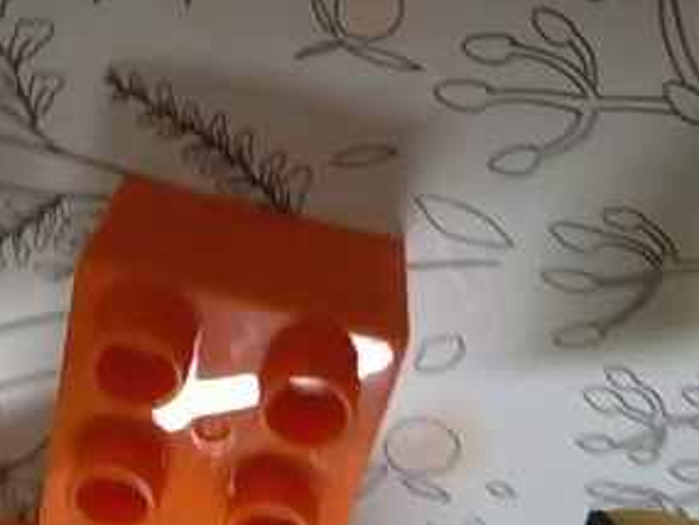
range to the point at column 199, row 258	93 mm
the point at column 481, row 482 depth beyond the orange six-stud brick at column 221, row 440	27 mm
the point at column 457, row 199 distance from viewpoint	103 mm
